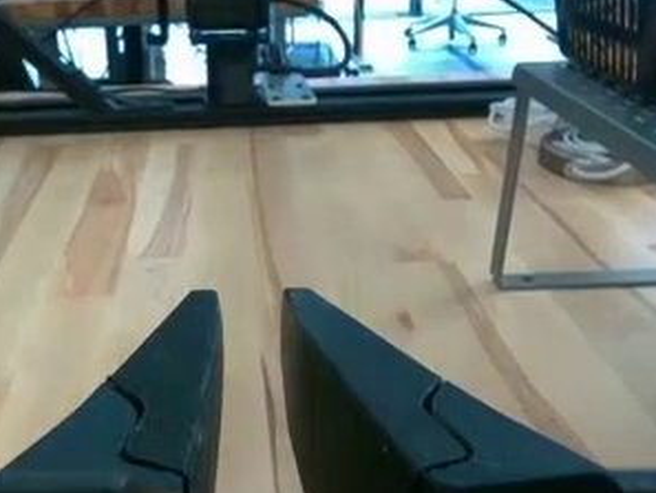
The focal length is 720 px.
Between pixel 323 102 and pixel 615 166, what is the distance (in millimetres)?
271

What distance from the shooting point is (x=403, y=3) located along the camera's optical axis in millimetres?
3677

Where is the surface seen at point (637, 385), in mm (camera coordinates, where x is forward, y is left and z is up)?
(388, -147, -67)

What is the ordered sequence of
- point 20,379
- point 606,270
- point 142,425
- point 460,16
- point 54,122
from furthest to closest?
point 460,16 > point 54,122 > point 606,270 > point 20,379 > point 142,425

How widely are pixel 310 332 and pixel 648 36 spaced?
27.6 cm

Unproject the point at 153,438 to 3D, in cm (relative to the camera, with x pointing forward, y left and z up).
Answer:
(6.4, 1.6, -1.7)

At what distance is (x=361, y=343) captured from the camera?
9.0cm

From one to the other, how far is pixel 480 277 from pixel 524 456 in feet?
1.368

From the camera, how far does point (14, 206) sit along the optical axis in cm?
55.1

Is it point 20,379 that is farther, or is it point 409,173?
point 409,173

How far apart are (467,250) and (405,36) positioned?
10.768 ft

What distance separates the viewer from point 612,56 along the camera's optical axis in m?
0.351

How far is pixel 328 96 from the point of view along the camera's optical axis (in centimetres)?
76.3

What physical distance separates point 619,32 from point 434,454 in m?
0.316

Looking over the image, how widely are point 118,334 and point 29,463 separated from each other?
358mm

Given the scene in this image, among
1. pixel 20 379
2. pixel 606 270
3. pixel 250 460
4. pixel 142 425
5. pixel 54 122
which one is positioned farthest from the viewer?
pixel 54 122

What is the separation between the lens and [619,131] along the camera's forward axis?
33.1cm

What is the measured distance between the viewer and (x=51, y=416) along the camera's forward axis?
13.34 inches

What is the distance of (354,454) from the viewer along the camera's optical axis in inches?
3.16

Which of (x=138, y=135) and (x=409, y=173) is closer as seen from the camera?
(x=409, y=173)

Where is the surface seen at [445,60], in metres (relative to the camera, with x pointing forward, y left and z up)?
(3.396, -0.511, 0.841)

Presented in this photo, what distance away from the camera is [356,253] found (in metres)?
0.499

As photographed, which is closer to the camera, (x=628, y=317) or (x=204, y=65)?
(x=628, y=317)
